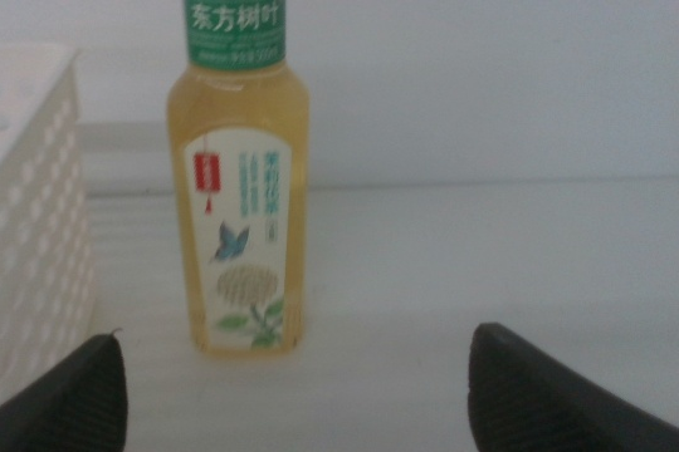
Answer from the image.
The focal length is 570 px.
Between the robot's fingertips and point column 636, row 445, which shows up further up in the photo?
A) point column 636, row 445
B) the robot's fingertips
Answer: B)
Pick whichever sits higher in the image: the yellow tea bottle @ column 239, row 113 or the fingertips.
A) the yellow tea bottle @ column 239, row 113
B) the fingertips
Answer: A)
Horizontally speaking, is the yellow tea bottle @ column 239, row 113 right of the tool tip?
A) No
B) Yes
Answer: A)
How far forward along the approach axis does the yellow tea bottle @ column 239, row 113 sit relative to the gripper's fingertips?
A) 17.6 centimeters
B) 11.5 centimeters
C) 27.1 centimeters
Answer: B)
